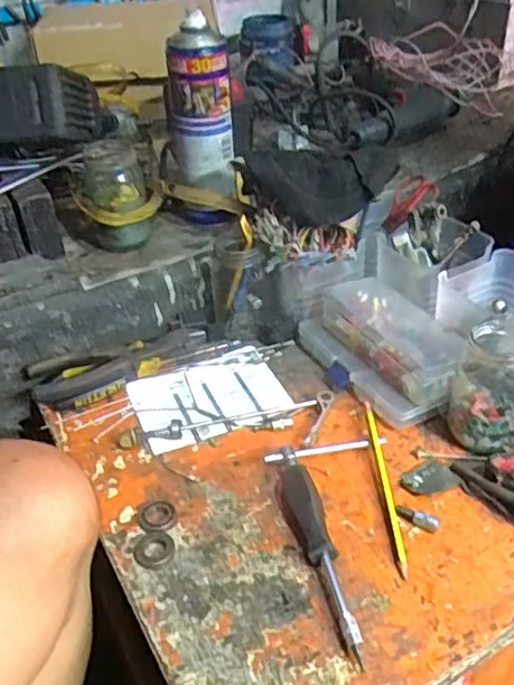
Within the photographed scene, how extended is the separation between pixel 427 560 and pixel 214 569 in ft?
0.522

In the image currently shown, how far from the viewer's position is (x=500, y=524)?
0.519m

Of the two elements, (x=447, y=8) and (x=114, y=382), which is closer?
(x=114, y=382)

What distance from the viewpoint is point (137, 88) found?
3.367 feet

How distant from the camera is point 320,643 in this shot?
17.71 inches

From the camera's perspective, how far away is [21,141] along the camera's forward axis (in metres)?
0.692

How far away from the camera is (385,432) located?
604 mm

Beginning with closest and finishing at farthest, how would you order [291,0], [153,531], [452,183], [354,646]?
1. [354,646]
2. [153,531]
3. [452,183]
4. [291,0]

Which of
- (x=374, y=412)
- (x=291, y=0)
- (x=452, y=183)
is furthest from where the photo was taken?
(x=291, y=0)

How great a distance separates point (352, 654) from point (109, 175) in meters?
0.505

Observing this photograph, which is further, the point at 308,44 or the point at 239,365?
the point at 308,44

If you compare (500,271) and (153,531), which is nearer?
(153,531)

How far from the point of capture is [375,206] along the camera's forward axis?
2.610 ft

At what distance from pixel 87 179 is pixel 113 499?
13.51 inches

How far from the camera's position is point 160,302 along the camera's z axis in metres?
0.733

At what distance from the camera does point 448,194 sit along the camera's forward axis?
0.878 metres

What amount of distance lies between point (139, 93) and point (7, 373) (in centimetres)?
55.7

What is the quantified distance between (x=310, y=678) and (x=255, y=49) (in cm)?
99.3

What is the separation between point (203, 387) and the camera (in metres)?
0.673

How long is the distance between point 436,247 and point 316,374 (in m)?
0.199

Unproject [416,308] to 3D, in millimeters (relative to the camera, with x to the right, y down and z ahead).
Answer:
(157, -34, 657)

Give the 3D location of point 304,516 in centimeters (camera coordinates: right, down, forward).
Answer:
(3.6, 13.3, 51.3)

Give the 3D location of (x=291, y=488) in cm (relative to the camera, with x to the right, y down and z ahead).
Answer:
(2.8, 11.9, 54.5)
